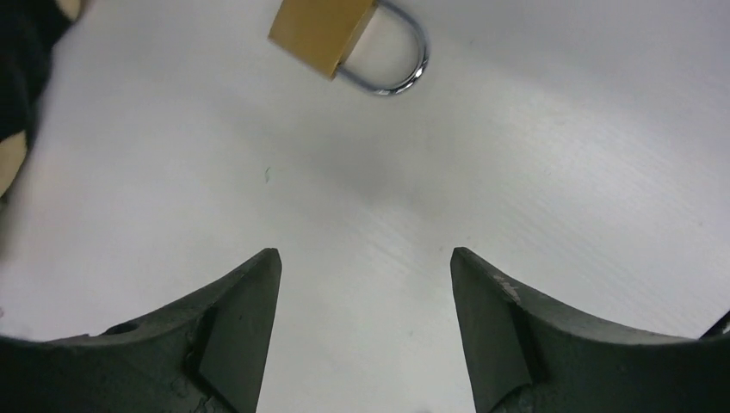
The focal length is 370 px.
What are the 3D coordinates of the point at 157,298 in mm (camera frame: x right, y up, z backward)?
(-180, -76, -310)

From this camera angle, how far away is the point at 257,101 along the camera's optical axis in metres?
0.263

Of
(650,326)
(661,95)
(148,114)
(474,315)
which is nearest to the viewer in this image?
(474,315)

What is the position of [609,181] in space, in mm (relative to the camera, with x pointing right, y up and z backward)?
(151, 16, -235)

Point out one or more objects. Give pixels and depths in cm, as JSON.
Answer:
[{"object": "padlock", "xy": [323, 35], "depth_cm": 23.3}]

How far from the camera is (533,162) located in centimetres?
24.0

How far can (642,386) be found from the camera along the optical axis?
5.1 cm

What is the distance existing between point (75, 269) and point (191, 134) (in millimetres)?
169

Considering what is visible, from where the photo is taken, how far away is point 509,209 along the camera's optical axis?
9.78 inches

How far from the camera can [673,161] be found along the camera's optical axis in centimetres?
22.6

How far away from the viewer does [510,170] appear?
0.798 ft

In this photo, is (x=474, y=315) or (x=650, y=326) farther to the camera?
(x=650, y=326)

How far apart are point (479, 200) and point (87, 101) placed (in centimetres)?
30.5

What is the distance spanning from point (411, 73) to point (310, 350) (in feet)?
0.724

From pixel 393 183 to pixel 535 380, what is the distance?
0.625 ft

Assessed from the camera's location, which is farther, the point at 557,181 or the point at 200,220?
the point at 200,220

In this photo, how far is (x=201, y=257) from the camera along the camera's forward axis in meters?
0.295

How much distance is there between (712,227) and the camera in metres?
0.230
